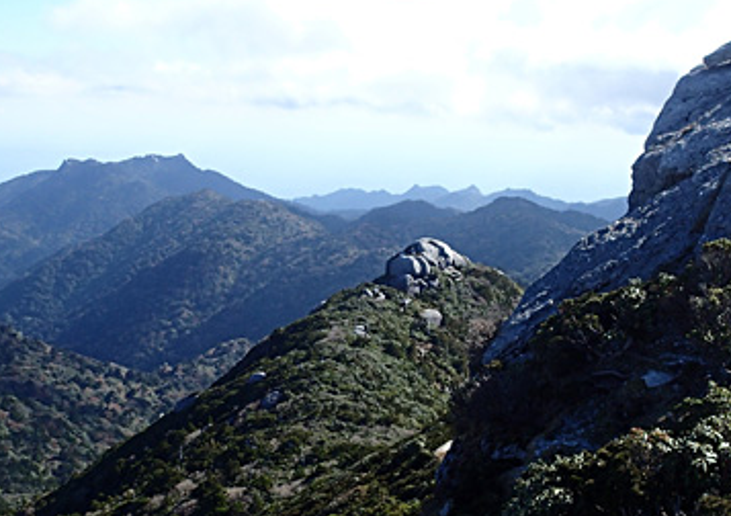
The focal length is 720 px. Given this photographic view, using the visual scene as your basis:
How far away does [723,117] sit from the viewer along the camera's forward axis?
23863 millimetres

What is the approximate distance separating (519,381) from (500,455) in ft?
5.44

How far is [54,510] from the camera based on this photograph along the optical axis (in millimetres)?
58836

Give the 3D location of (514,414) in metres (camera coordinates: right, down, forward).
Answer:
(3.31, 3.48, 15.45)

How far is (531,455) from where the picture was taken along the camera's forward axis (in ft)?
46.1

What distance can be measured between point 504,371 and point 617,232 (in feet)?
24.9

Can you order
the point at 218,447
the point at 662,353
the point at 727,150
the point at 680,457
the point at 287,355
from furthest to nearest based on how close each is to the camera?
the point at 287,355 > the point at 218,447 > the point at 727,150 > the point at 662,353 > the point at 680,457

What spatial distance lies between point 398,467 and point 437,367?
41536mm

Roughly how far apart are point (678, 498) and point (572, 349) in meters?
6.32

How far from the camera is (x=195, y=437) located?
59.4 meters

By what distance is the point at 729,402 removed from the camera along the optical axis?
35.7 feet

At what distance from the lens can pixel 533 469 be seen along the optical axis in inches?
456

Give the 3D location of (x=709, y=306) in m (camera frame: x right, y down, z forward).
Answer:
(6.60, 0.95, 13.40)

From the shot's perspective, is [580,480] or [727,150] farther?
[727,150]

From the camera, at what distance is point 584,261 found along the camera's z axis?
21.0 meters

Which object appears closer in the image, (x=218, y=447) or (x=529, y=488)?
(x=529, y=488)

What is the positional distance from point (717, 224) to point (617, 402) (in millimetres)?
6791

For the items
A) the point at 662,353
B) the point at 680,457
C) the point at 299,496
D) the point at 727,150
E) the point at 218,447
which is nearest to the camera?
the point at 680,457

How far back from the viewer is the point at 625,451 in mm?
10206

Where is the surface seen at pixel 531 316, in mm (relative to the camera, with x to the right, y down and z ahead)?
(4630, 1667, 19682)

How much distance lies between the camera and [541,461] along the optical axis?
479 inches

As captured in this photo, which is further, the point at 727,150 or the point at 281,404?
the point at 281,404

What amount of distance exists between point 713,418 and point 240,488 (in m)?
40.1
